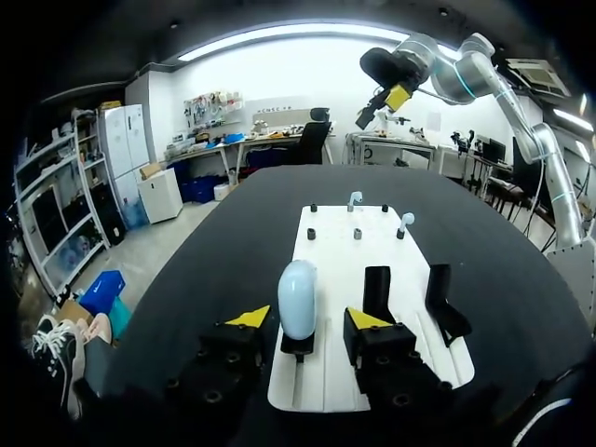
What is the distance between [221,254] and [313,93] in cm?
299.8

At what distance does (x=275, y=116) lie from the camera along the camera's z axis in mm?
2547

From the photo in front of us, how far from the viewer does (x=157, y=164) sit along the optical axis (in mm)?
1956

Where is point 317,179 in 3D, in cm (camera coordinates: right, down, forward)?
(1.4, -14.5, 50.2)

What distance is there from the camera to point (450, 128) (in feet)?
7.627

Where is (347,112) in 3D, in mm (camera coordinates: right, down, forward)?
(536, -1819, 2481)

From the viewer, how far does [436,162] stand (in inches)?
96.11

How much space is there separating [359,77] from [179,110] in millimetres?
3142

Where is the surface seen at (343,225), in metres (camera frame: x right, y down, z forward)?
(0.045, -0.013, 0.280)

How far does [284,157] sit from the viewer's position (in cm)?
200.4

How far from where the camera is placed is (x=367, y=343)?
0.066 metres

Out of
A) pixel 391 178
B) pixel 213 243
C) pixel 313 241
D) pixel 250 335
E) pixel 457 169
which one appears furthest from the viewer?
pixel 457 169

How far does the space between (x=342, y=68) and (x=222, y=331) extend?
3283 mm

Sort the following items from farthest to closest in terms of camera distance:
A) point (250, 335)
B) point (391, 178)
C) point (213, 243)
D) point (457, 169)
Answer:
point (457, 169) > point (391, 178) > point (213, 243) > point (250, 335)

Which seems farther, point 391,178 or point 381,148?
point 381,148

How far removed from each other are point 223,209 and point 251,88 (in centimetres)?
304.5

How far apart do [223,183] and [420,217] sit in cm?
274.0

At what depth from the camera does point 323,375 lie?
0.112 metres

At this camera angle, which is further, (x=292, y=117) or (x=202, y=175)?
(x=202, y=175)

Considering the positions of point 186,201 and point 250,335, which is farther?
point 186,201

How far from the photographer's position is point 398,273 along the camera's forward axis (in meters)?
0.193

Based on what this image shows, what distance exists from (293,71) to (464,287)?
3.248 metres

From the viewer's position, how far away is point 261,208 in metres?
0.365
